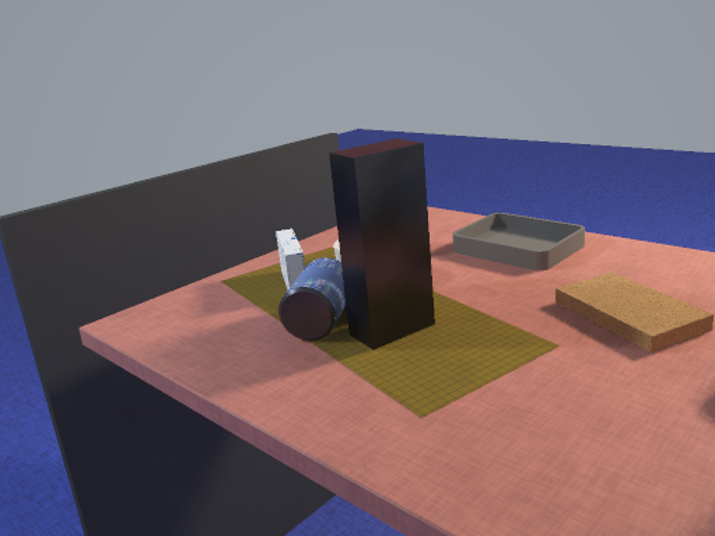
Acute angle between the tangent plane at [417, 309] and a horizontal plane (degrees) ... 90°
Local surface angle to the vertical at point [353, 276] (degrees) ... 0°
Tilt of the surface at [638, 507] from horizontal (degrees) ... 0°
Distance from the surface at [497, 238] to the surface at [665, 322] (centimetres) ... 40 centimeters
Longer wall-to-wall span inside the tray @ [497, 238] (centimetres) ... 17 centimeters
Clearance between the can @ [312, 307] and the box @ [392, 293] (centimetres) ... 1 centimeter
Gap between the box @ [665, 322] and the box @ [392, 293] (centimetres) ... 17 centimeters
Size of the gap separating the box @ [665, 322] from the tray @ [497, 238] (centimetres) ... 10 centimeters
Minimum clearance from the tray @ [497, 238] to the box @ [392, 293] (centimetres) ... 21 centimeters
